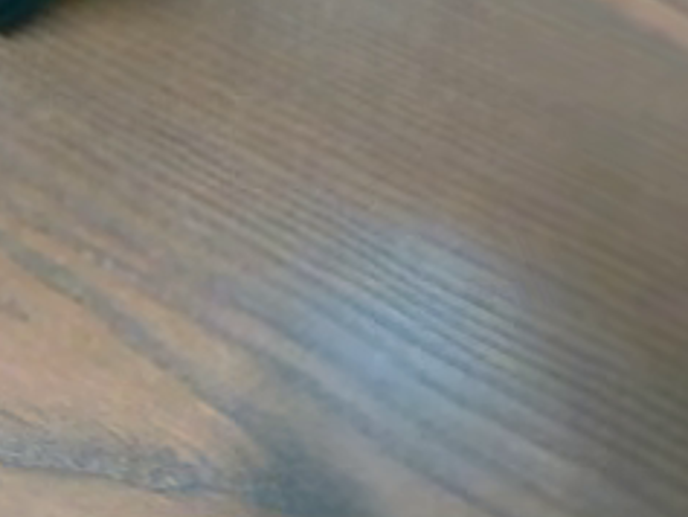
Input: I'd like to know which is nearer the camera: the spot at pixel x=210, y=376 or the spot at pixel x=30, y=59. Format: JSON
Output: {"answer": "spot at pixel x=210, y=376"}
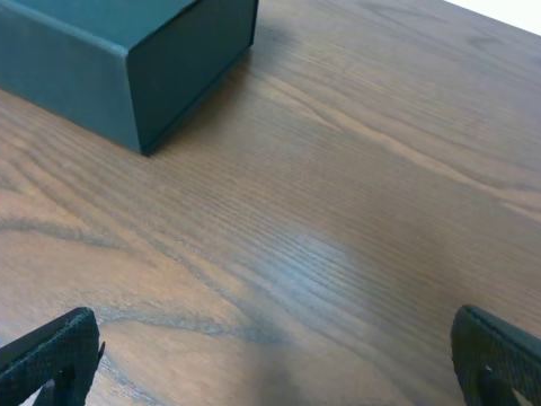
Input: I'd like to know which is nearer the camera: the spot at pixel x=512, y=223 or the spot at pixel x=115, y=283. Format: JSON
Output: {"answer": "spot at pixel x=115, y=283"}
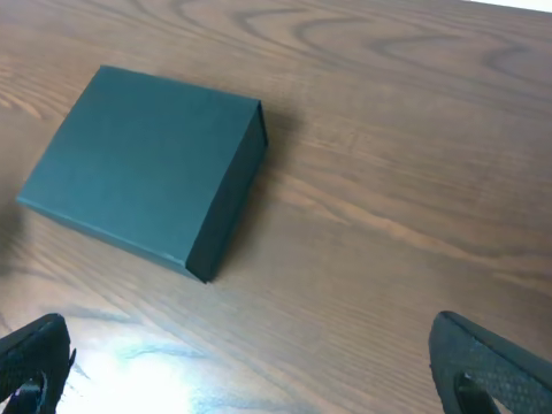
Input: I'd like to know which is nearer the camera: the spot at pixel x=443, y=21 or the spot at pixel x=222, y=367. Format: JSON
Output: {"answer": "spot at pixel x=222, y=367"}
